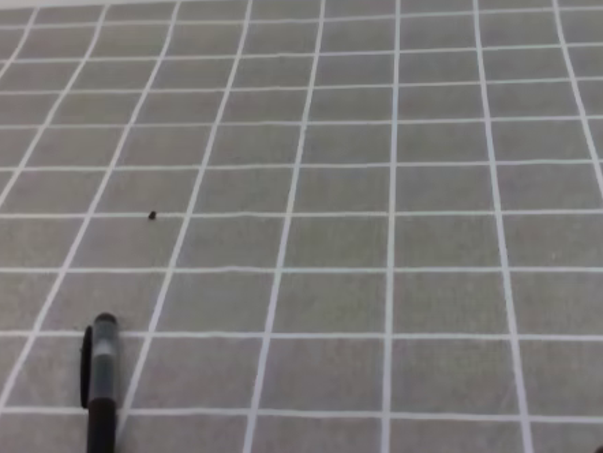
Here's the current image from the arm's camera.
Q: How far off is the pen cap at <100, 354> from the surface at <495, 253>, in centimetres?
A: 17.8 centimeters
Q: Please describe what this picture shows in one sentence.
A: The picture shows a grey surface crossed by pale lines forming squares, with part of a dark, pen-like object at the lower left and a small dark speck beyond it.
Q: Which is nearest the camera out of the surface at <403, 375> and the surface at <442, 212>?
A: the surface at <403, 375>
Q: What's the depth to the pen cap at <100, 354>, in centimetres?
A: 33.2 centimeters
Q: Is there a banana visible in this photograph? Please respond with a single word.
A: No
Q: how about the surface at <495, 33>, is it farther than 20 centimeters from the camera
A: yes
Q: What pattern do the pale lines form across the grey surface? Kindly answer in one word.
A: Grid
